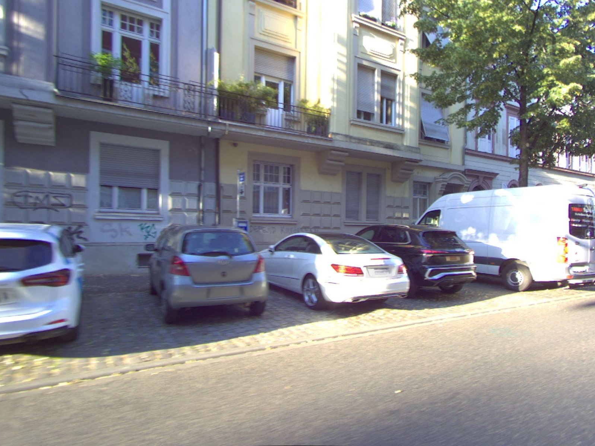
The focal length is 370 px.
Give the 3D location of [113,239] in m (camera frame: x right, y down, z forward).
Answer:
(-5.23, 0.44, 10.46)

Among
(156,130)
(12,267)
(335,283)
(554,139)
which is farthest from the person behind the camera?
(554,139)

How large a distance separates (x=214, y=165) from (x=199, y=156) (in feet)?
1.85

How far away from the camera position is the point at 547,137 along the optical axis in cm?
1377

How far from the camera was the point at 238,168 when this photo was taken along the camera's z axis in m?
12.3

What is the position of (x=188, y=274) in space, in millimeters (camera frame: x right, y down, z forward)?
(-1637, 749, 5526)

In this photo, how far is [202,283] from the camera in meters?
5.54

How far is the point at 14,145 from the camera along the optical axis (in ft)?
30.7

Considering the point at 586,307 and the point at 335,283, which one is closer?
the point at 335,283

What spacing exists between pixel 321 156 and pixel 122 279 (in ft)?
25.6

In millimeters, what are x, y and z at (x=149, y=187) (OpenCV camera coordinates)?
(-4530, -1041, 11242)

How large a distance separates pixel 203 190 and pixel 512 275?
9.15 meters

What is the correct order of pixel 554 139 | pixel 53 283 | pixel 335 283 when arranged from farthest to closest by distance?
pixel 554 139 → pixel 335 283 → pixel 53 283

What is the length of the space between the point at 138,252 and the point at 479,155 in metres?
16.7

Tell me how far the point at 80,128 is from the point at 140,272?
413cm

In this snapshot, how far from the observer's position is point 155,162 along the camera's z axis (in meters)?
11.2

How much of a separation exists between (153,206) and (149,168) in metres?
1.13

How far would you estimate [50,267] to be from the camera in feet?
13.5

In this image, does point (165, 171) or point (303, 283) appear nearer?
point (303, 283)

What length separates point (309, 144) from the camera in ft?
41.9

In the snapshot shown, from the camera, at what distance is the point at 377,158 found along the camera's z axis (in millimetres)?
15328

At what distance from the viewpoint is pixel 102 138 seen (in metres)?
10.3

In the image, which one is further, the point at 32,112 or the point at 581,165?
the point at 581,165
